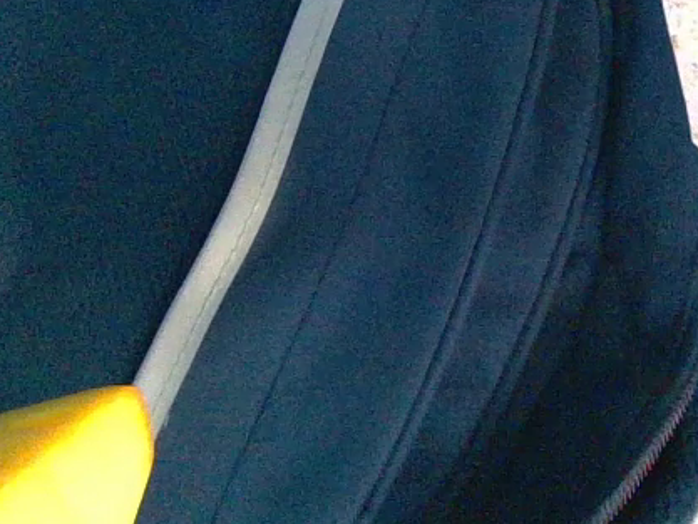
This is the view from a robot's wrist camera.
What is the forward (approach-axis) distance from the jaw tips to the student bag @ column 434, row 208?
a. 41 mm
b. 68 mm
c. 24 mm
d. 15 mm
b
